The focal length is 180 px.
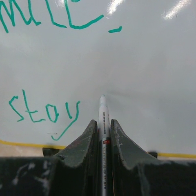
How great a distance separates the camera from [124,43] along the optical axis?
18.1 centimetres

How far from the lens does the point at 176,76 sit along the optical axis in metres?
0.189

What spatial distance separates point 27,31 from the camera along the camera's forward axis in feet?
0.632

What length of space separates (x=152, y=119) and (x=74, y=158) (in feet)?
0.554

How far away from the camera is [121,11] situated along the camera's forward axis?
0.166m

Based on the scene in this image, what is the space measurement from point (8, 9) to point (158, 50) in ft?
0.520

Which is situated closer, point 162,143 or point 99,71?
point 99,71

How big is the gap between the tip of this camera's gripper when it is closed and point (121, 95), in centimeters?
7.2

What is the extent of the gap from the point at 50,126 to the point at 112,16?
0.169m

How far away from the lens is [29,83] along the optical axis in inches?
8.91

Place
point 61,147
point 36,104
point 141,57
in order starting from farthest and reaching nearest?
point 61,147
point 36,104
point 141,57

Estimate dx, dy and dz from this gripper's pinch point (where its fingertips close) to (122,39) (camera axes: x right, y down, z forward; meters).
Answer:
(0.019, -0.082, 0.030)

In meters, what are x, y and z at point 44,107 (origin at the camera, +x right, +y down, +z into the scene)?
(-0.071, 0.013, 0.242)

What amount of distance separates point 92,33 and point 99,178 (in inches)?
5.53

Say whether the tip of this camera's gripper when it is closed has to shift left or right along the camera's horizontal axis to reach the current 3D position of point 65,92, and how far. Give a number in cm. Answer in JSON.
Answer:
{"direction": "left", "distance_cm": 4.7}

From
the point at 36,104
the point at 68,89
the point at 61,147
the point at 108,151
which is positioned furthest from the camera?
the point at 61,147

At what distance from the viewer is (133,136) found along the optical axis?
0.242m

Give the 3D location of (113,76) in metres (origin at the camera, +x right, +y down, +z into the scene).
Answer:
(0.018, -0.024, 0.202)

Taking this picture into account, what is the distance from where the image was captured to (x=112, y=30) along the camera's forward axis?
0.579 ft

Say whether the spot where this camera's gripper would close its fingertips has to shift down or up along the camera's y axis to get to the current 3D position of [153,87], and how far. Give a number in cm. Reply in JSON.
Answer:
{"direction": "up", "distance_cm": 3.4}

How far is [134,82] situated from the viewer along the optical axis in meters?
0.201

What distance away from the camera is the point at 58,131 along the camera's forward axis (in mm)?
261

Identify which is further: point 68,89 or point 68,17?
point 68,89

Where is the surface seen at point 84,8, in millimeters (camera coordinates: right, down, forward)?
(-13, -86, 171)

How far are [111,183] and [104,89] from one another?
13.6 centimetres

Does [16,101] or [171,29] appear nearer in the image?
[171,29]

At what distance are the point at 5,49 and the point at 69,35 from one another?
3.14 inches
